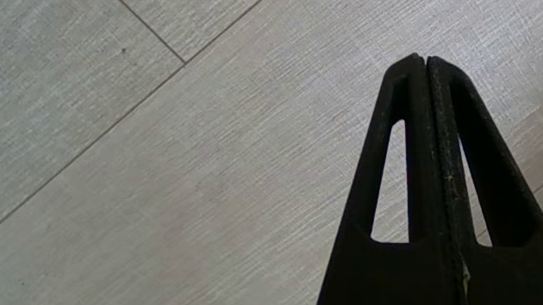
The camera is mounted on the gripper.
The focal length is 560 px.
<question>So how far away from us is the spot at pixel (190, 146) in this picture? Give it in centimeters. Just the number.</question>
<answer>33.4</answer>
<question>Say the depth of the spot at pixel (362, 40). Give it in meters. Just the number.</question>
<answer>0.307</answer>
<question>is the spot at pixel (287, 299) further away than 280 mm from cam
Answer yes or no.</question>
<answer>yes</answer>
